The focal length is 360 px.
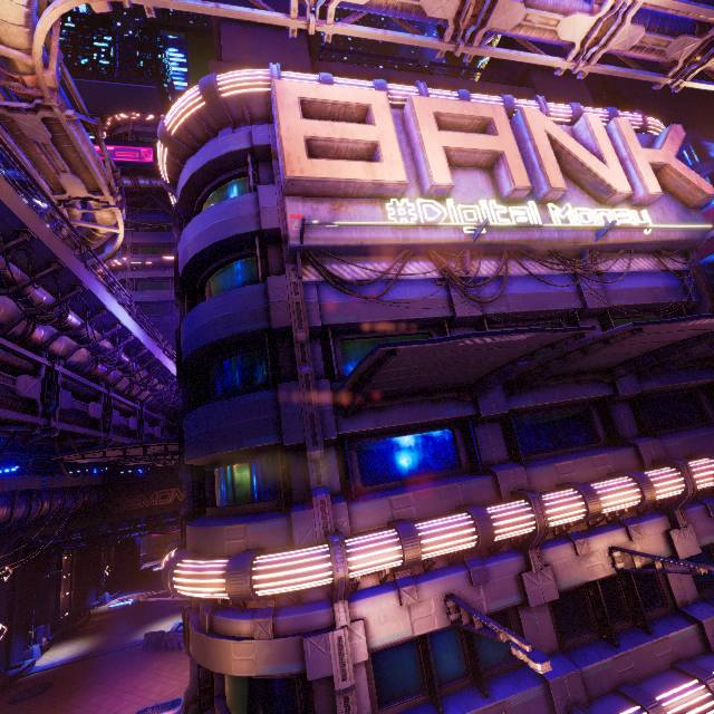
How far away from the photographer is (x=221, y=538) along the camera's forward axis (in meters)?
8.50

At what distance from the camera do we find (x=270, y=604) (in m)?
7.99

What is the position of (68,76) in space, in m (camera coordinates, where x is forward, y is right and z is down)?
(12.73, -10.29, -10.01)

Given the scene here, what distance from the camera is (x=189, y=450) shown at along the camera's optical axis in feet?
32.5

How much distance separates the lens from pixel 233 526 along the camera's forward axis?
331 inches

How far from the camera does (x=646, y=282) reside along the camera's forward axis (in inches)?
522

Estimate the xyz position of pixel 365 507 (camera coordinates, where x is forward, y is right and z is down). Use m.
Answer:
(8.67, 0.20, 3.64)

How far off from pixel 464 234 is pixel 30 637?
42.1m

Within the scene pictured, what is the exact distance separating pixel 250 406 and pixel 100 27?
114100 mm

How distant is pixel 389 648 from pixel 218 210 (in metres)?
12.6

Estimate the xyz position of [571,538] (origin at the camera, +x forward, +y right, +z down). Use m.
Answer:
(9.58, 5.76, 4.86)

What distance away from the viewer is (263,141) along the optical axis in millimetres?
10961

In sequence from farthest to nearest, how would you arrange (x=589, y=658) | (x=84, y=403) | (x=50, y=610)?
(x=50, y=610)
(x=84, y=403)
(x=589, y=658)

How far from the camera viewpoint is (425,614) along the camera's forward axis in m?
8.27

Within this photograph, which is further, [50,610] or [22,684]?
[50,610]

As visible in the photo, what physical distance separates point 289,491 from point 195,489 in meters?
4.29

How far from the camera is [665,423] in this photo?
12391mm

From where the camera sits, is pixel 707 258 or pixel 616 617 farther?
pixel 707 258

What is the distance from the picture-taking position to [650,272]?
1347cm

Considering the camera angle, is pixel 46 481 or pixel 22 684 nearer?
pixel 46 481

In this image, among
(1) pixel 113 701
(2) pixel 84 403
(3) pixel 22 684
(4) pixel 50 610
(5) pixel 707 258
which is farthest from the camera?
(5) pixel 707 258

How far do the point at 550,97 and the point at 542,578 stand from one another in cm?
2191

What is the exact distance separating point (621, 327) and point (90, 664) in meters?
38.1
